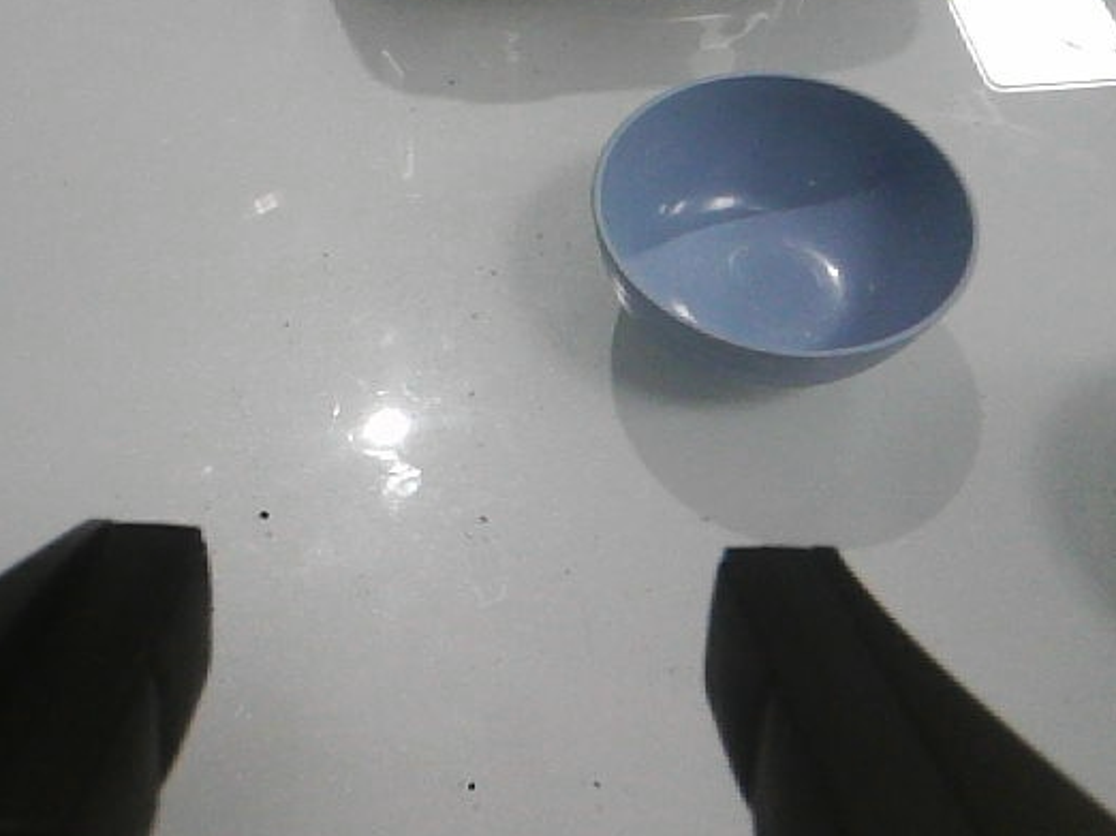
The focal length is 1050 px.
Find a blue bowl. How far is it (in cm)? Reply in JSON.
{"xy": [785, 229], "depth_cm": 42.9}
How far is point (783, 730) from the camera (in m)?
0.085
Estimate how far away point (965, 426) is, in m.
0.386
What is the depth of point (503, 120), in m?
0.481
